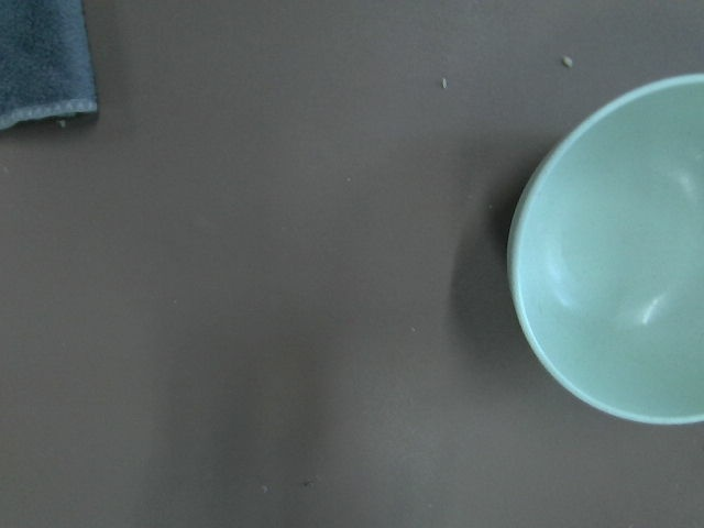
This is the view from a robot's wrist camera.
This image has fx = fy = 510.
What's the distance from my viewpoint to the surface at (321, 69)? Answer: 24cm
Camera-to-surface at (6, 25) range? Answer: 22cm
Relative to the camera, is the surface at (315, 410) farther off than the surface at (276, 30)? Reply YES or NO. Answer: YES
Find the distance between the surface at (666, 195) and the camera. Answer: 23cm
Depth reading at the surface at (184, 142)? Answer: 24cm
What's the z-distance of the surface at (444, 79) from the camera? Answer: 23cm
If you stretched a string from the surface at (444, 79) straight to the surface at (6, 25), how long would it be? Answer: 20cm
